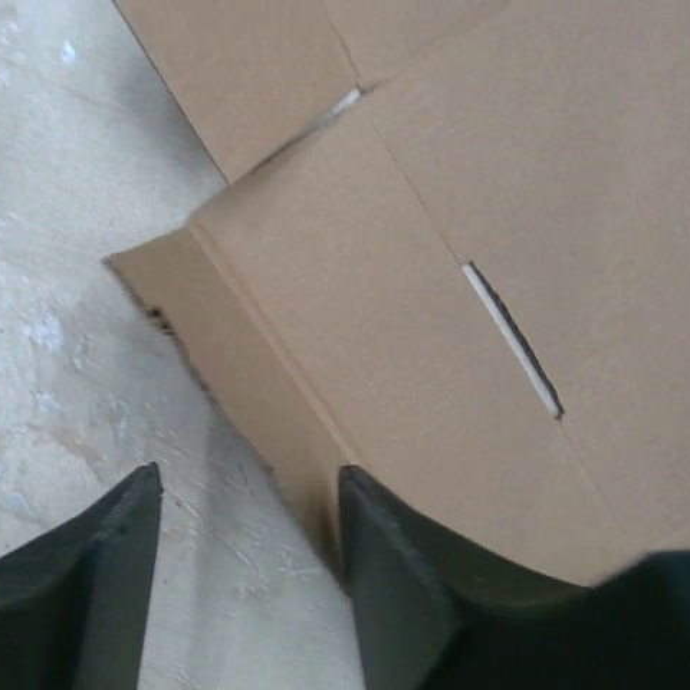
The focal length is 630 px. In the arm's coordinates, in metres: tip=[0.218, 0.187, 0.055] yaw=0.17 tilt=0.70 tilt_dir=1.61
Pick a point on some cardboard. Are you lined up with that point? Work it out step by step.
Cardboard: at (595, 147)
Spot straight below the gripper: (235, 419)
Error right in the picture ≈ 0.114 m
Error up in the picture ≈ 0.085 m
Picture right, in the arm's axes = (cos(yaw), sin(yaw)) = (cos(0.17), sin(0.17)) = (0.986, 0.169)
Picture up, in the arm's axes = (-sin(yaw), cos(yaw)) = (-0.169, 0.986)
Move = error right · picture right + error up · picture up = 0.114 · (0.986, 0.169) + 0.085 · (-0.169, 0.986) = (0.098, 0.103) m
New position = tip + move = (0.218, 0.187) + (0.098, 0.103) = (0.316, 0.290) m
Distance to move = √(0.098² + 0.103²) = 0.142 m
Lined up (within 0.02 m)? 0.142 ≥ 0.02, so no
